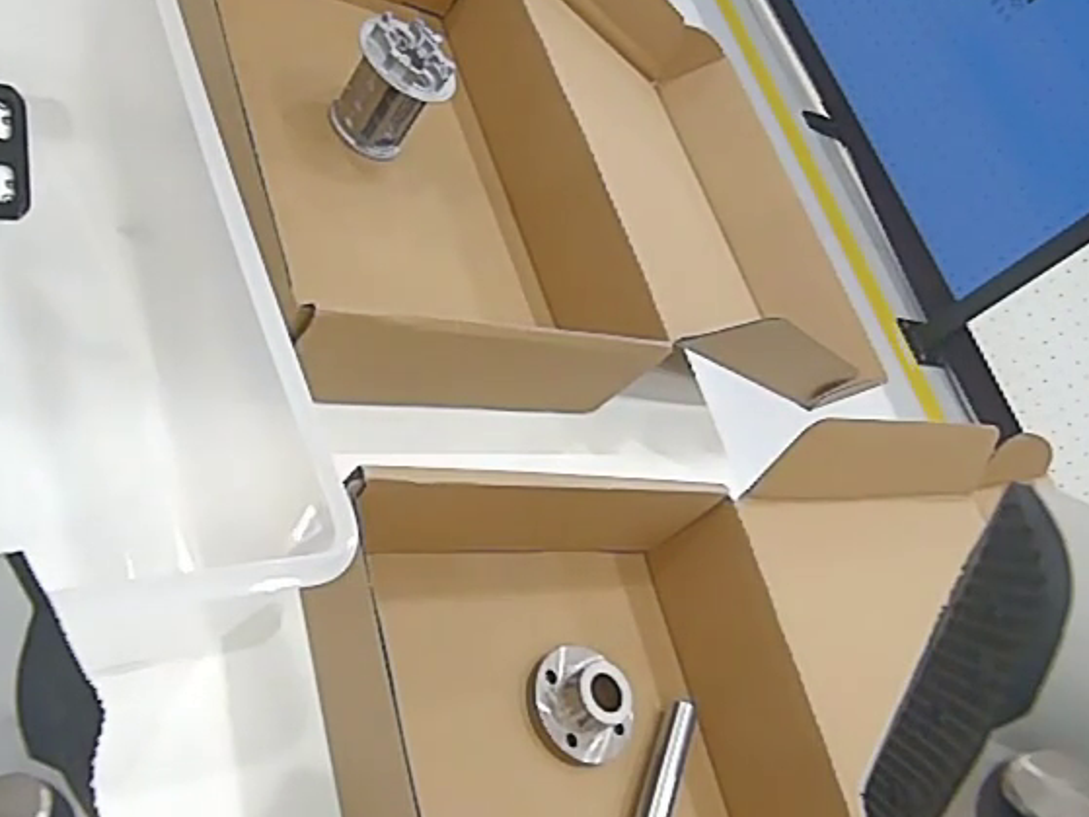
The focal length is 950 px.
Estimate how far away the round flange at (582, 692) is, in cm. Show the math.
True size ~ 5.1 cm
Edges: (582, 646), (582, 765)
Size in the image = 765 - 646 = 119 px
Depth = focal length * true size / size in the image = 950 * 5.1 / 119 = 40.7 cm
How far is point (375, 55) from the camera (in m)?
0.503
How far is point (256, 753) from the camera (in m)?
0.334
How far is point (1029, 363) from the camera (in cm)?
216.6
